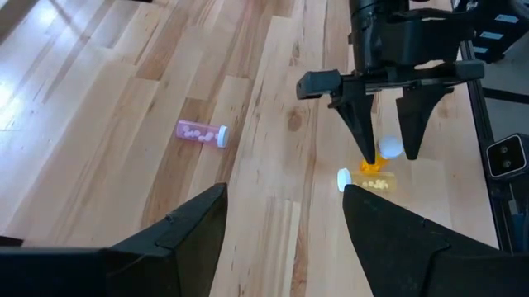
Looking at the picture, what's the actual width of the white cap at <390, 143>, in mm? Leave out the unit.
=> 24
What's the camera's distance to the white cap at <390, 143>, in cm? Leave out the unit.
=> 28.3
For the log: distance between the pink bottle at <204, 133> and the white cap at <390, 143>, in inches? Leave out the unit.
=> 8.6
